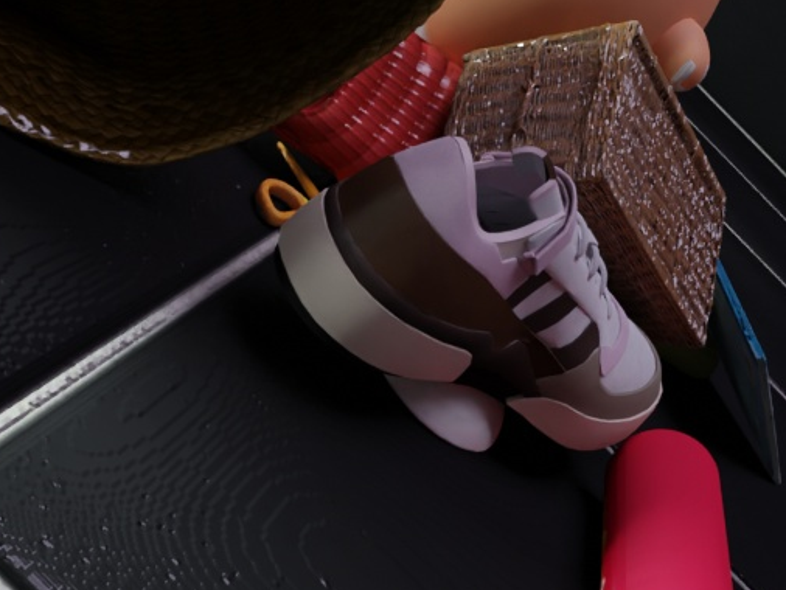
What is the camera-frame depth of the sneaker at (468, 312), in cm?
74.0
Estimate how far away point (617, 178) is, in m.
0.803
